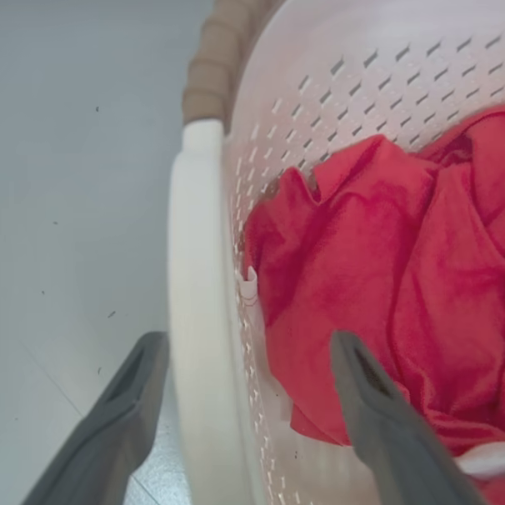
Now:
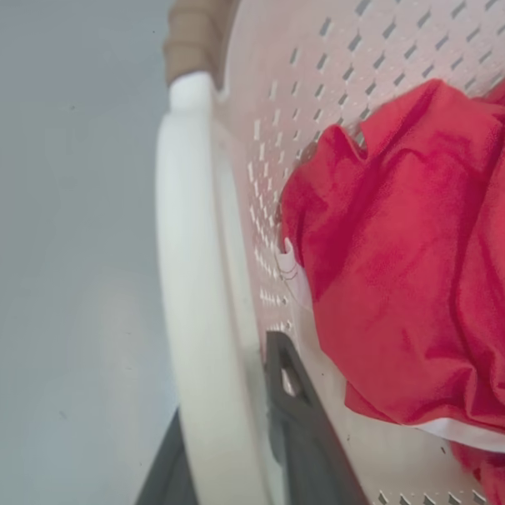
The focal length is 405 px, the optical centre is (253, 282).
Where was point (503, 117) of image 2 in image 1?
[433, 171]
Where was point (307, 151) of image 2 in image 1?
[271, 186]
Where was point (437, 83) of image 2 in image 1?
[380, 138]
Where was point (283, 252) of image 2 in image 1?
[246, 279]
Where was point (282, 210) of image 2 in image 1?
[245, 239]
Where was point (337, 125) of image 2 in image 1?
[296, 167]
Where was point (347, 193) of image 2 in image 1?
[299, 229]
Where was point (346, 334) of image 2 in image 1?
[294, 357]
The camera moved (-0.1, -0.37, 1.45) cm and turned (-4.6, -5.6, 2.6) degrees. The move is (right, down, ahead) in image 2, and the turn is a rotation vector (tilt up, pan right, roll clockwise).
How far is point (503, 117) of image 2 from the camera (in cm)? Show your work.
Same point in image 1: (433, 171)
Lens distortion: too large to triangulate
Depth ~ 15.0 cm
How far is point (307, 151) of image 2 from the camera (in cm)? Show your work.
Same point in image 1: (271, 186)
Lens distortion: small
Without the rotation = (271, 186) rotated by (4.6, 5.6, -2.6) degrees = (307, 148)
Disparity in y = 148 - 151 = -3 px, too small to triangulate
Depth ~ 15.6 cm
